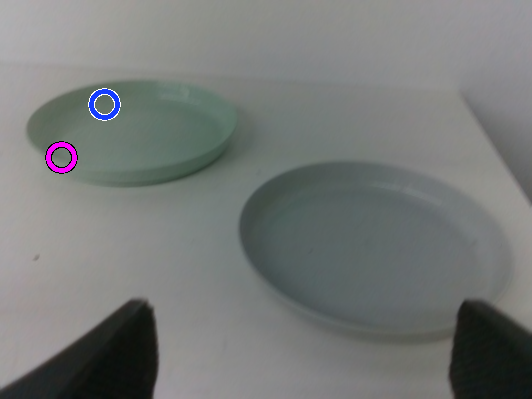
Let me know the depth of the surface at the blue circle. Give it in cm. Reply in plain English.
Maybe 54.6 cm.
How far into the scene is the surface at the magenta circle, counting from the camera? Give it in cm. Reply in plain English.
Roughly 46.1 cm from the viewpoint.
